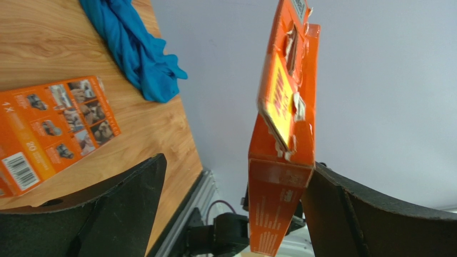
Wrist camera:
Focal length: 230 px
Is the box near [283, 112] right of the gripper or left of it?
right
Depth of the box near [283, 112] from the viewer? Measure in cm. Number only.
8.4
